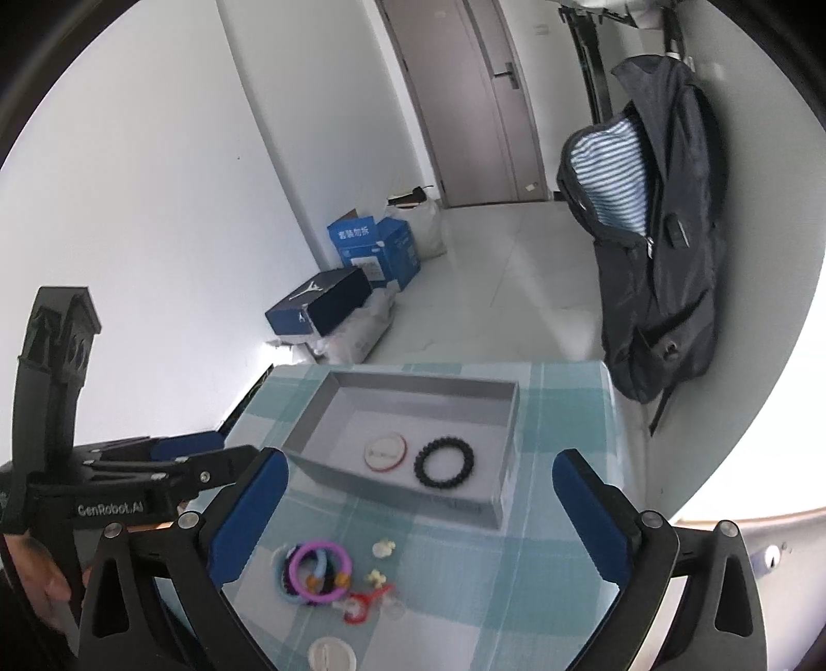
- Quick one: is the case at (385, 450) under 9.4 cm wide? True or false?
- True
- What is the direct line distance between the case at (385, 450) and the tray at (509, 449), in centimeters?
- About 13 cm
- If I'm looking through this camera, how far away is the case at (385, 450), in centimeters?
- About 29 cm
